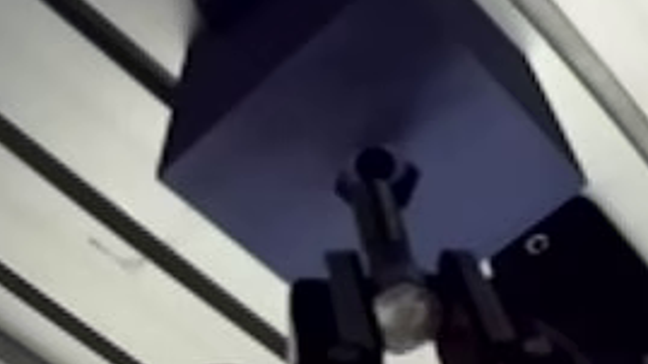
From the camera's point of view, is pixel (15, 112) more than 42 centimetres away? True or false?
False.

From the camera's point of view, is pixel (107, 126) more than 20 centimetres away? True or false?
True.

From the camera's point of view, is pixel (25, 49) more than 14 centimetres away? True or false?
True.

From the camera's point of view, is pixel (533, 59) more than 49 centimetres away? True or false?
False.

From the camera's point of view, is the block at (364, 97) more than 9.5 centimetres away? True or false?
True.

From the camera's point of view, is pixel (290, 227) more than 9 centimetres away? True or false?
True.

